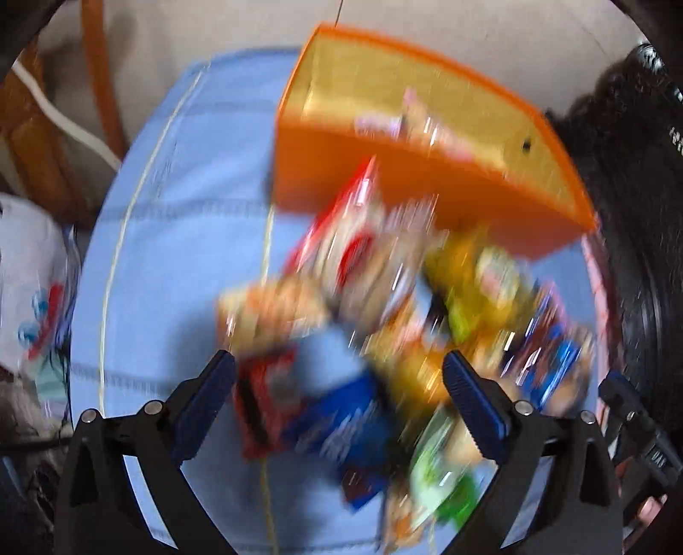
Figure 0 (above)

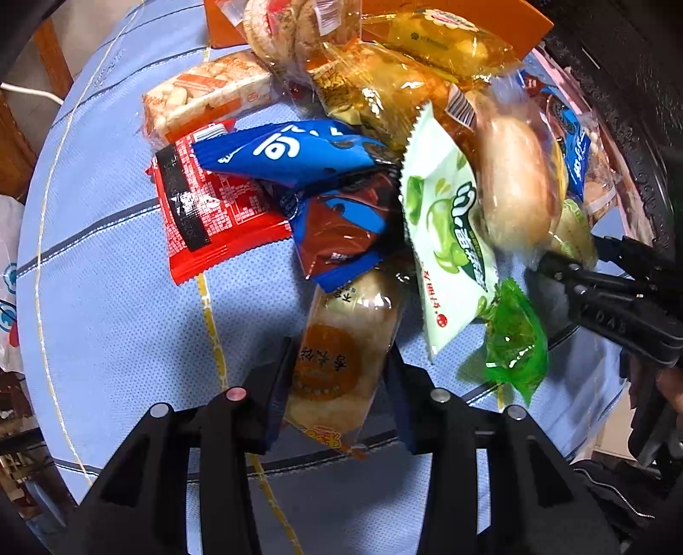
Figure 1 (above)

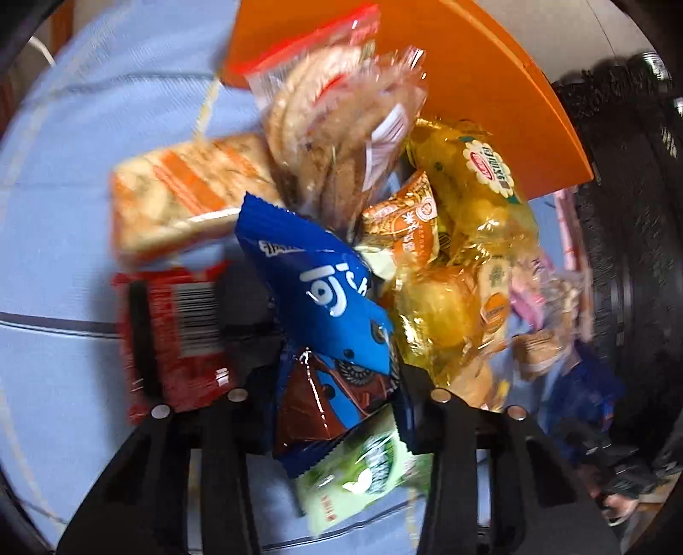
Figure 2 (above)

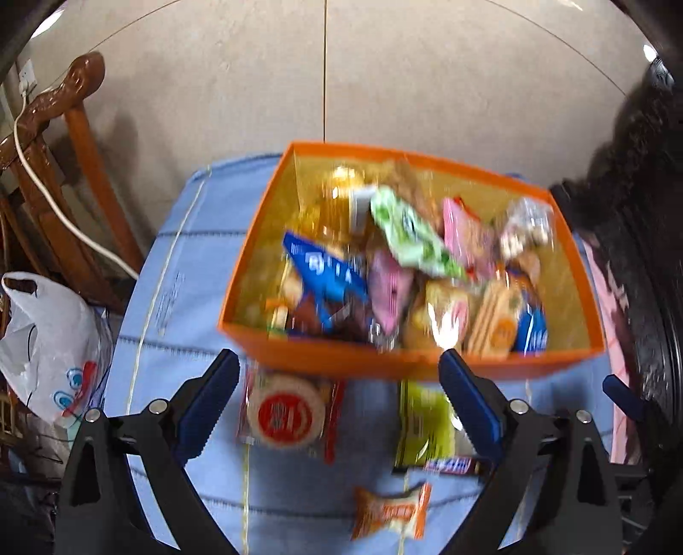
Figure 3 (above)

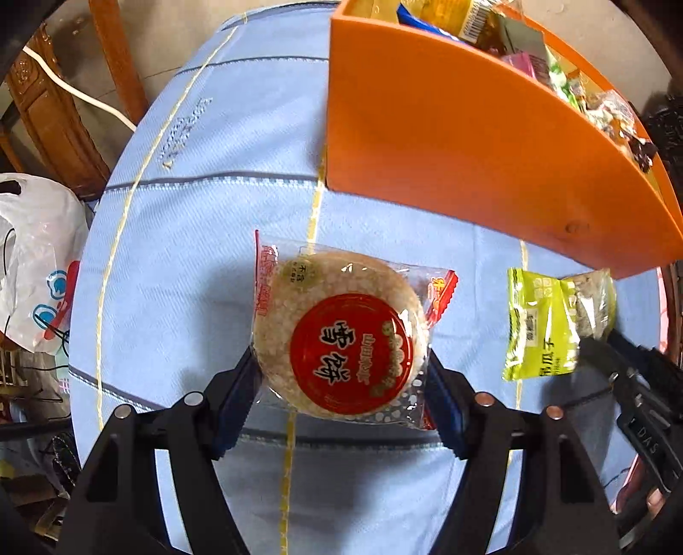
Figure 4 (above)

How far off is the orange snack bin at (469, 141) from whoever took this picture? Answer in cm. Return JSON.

{"value_cm": 10.5}

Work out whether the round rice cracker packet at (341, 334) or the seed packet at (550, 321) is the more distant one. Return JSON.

{"value": "seed packet"}

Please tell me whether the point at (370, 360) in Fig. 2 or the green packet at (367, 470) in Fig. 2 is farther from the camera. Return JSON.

{"value": "green packet at (367, 470) in Fig. 2"}

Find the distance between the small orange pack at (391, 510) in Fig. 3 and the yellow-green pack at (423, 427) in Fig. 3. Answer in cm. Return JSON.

{"value_cm": 8.7}

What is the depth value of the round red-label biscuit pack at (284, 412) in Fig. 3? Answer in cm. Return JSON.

{"value_cm": 22.2}

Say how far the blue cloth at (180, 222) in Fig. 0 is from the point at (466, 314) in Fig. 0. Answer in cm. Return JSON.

{"value_cm": 28.6}

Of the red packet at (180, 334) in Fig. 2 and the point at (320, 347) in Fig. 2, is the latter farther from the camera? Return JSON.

{"value": false}

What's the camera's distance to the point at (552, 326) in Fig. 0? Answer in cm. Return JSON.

{"value_cm": 20.3}

